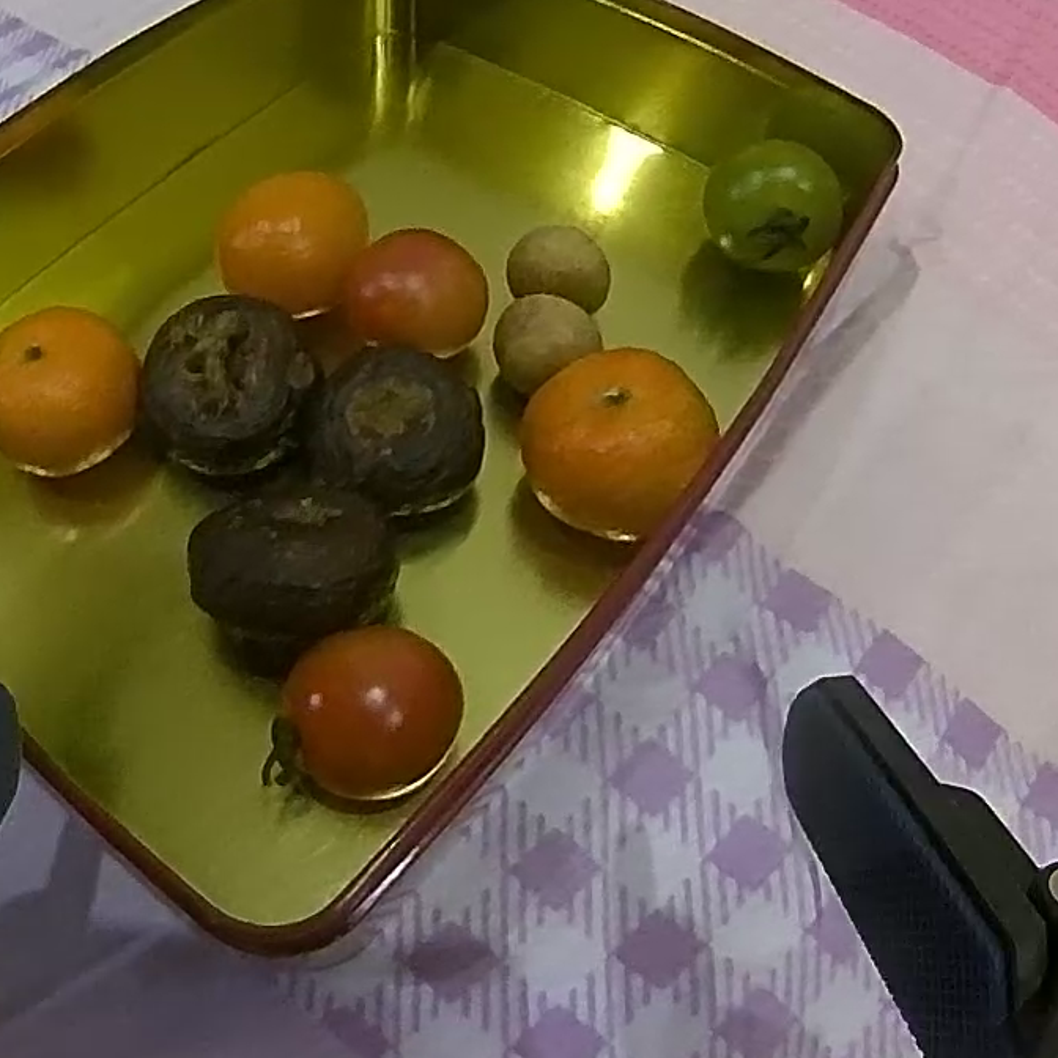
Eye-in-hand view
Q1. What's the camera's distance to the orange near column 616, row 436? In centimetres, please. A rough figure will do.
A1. Around 18 cm.

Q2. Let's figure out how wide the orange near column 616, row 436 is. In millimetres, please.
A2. I'd estimate 36 mm.

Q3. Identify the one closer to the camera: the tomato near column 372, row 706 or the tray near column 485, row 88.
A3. I'd say the tomato.

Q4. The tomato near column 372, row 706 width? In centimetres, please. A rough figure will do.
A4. The tomato near column 372, row 706: about 3 cm.

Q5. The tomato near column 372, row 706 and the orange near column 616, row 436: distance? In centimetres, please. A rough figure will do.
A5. That's roughly 7 cm.

